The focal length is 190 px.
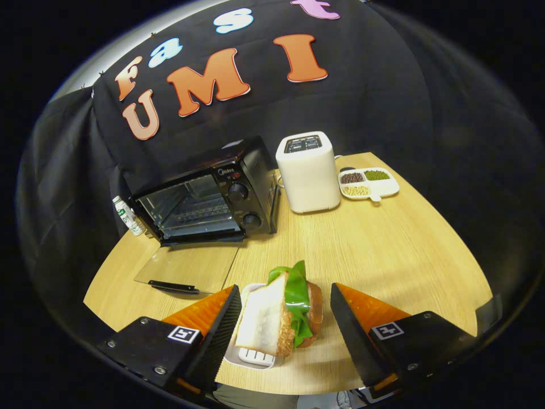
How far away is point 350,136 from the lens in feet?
2.02

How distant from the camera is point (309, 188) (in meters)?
0.35

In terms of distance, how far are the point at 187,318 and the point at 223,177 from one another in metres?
0.24

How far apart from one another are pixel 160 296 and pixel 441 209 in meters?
1.25

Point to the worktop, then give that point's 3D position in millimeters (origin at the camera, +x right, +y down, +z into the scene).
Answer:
(396,250), at (195, 81, 238)

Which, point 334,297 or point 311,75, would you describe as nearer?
point 334,297

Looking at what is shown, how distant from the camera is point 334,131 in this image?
616 millimetres

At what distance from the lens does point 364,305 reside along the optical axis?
0.296ft

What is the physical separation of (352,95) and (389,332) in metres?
0.74

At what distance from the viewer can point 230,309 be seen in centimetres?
10.7

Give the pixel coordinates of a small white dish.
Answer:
(254,356)

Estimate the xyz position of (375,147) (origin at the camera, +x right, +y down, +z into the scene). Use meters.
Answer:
(0.398, -0.262, 0.618)

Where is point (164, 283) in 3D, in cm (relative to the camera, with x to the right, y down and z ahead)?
(-20.6, 16.5, 27.8)

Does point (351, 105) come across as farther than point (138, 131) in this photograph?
No

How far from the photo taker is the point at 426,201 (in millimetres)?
293

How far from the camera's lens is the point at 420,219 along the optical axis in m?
0.27

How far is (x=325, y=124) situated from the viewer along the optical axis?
1.989 ft

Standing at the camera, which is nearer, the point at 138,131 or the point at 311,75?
the point at 311,75

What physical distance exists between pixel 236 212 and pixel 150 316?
1.055ft
